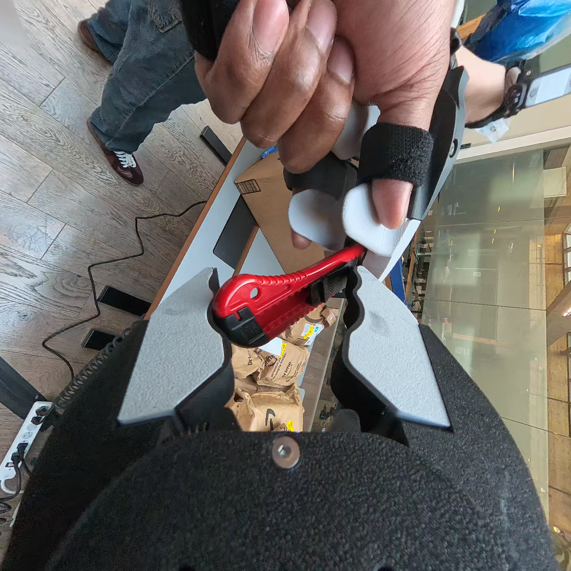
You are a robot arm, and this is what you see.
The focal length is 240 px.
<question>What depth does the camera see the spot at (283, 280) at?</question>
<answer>Roughly 10.8 centimetres from the viewpoint.</answer>
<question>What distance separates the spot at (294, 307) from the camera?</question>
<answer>Around 12.0 centimetres.</answer>
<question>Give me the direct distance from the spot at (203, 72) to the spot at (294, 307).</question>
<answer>Approximately 10.9 centimetres.</answer>
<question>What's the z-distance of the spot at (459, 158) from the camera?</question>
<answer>Maybe 305.0 centimetres.</answer>
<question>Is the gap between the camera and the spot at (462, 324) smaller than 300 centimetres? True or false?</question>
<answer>true</answer>
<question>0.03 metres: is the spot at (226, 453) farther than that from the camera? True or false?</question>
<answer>true</answer>
